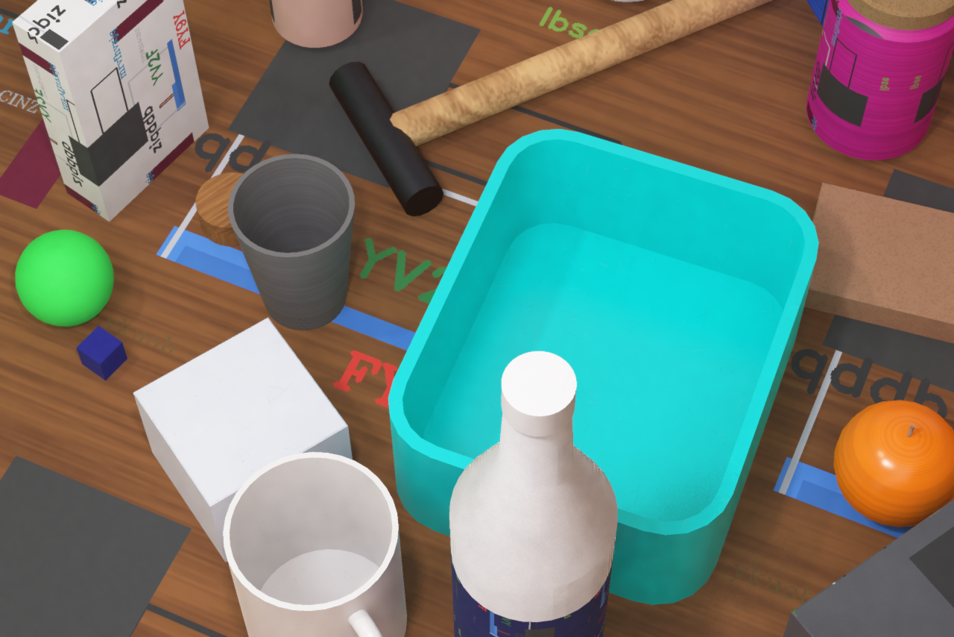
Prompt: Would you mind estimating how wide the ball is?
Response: About 5.5 cm

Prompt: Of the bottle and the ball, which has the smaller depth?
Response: The bottle

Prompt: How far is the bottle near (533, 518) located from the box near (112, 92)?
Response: About 42.7 cm

